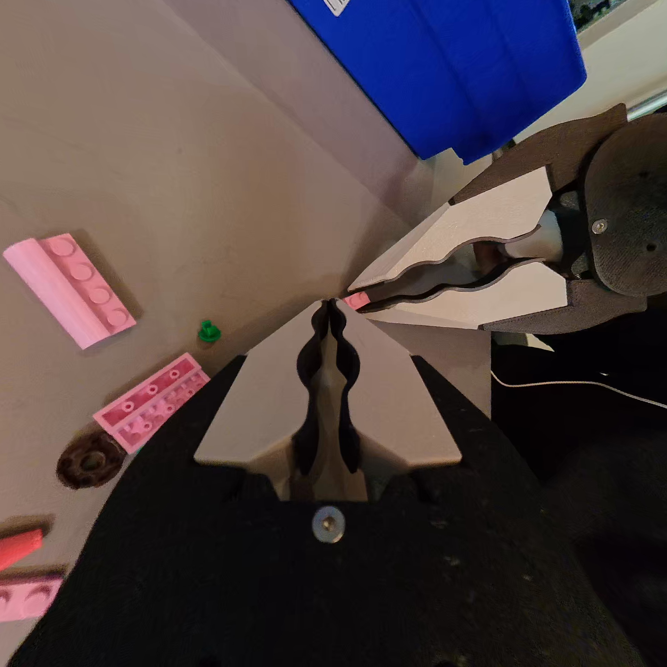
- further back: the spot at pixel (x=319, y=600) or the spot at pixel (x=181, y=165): spot at pixel (x=181, y=165)
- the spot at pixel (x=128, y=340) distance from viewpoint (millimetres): 97
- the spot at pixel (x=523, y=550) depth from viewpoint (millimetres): 50
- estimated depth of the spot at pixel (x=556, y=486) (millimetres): 252
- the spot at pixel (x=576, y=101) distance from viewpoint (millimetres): 2161
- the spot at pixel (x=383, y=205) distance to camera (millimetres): 196
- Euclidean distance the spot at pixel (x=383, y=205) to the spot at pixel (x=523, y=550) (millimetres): 195
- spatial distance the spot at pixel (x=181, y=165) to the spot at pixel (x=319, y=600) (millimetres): 143
